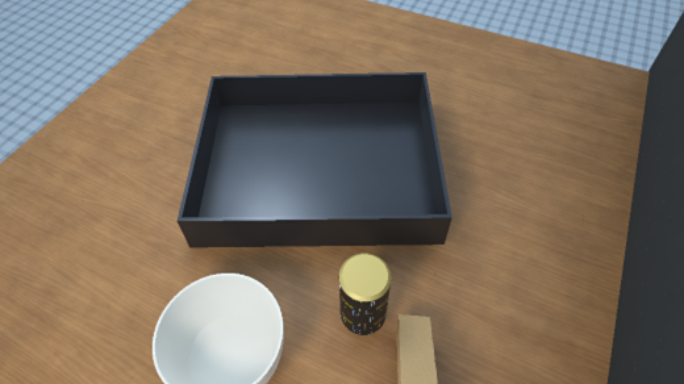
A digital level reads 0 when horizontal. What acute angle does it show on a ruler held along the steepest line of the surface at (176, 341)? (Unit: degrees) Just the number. 72
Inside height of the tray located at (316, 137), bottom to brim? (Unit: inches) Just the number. 3
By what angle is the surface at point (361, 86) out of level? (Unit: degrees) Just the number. 90
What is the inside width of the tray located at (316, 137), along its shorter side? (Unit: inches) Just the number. 12
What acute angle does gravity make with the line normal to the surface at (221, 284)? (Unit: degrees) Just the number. 84
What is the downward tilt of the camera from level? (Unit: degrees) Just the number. 54
